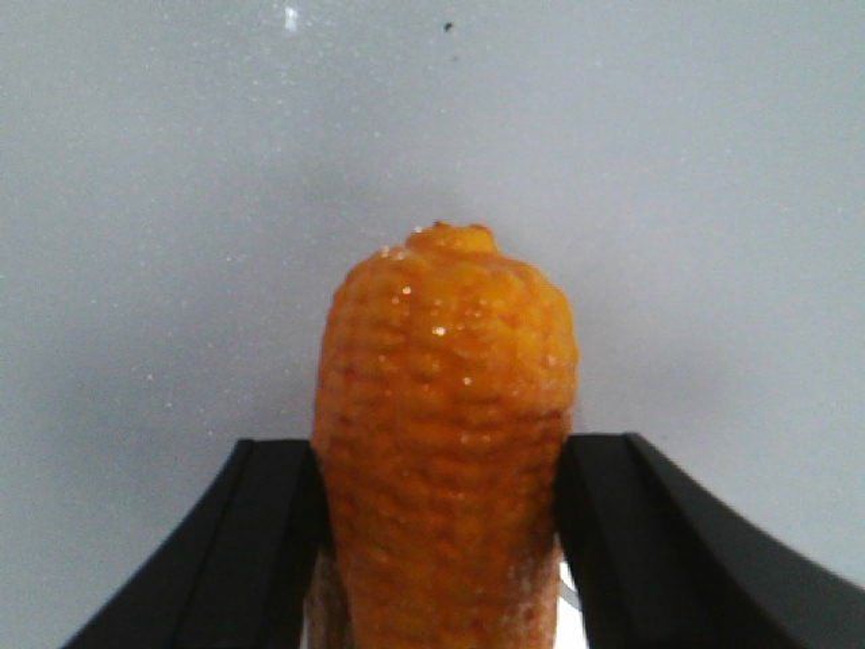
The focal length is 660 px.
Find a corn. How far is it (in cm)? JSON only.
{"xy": [445, 448], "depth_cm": 9.9}
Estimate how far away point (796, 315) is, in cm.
15.2
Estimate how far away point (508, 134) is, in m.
0.152
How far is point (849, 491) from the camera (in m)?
0.152
